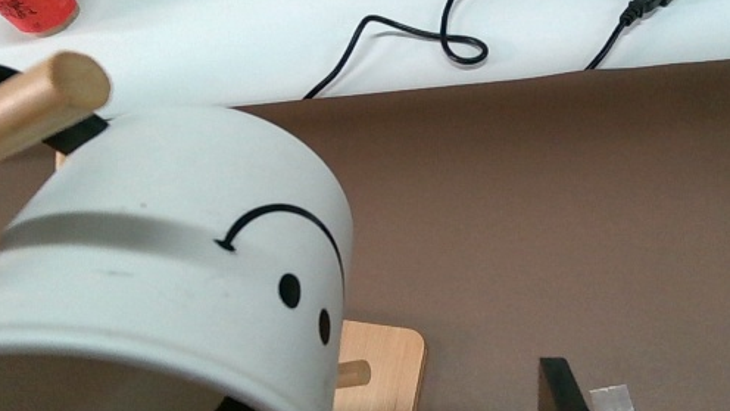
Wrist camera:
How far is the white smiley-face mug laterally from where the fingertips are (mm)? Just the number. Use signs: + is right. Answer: -44
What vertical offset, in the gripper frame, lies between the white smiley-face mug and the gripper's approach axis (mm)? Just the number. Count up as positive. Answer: 45
